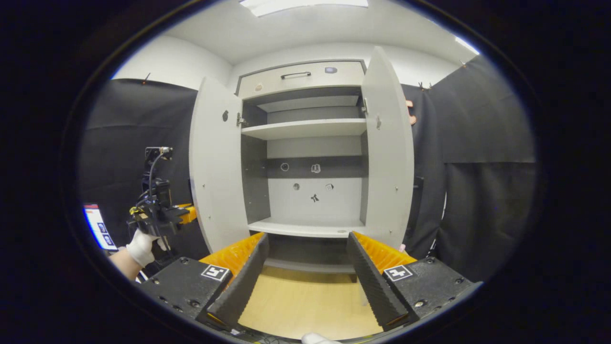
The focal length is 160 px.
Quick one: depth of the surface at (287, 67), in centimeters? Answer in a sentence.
Measured from the camera, the surface at (287, 67) is 50 centimeters away.
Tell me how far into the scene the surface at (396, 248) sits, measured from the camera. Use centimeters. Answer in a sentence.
The surface at (396, 248) is at a depth of 21 centimeters.
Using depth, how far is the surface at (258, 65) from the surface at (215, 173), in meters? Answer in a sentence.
The estimated distance from the surface at (215, 173) to the surface at (258, 65) is 1.58 meters.
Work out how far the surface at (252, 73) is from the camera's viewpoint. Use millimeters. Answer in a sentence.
Looking through the camera, the surface at (252, 73) is about 527 millimeters away.
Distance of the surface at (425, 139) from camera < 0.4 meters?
nope
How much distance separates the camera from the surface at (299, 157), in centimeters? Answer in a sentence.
From the viewpoint of this photo, the surface at (299, 157) is 85 centimeters away.
